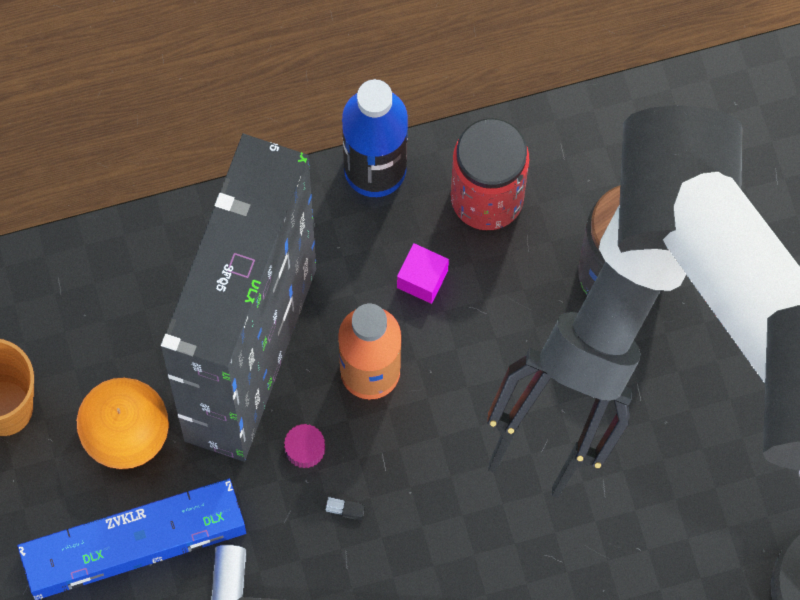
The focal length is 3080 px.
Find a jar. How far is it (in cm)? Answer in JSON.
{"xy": [489, 174], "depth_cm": 269.4}
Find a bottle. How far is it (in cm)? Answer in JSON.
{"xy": [369, 352], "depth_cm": 264.7}
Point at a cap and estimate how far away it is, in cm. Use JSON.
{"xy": [304, 446], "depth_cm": 273.3}
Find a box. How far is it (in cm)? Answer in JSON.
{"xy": [131, 539], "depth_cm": 268.9}
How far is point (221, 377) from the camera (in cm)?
248.8
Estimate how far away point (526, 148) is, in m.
2.70
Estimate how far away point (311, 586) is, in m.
2.71
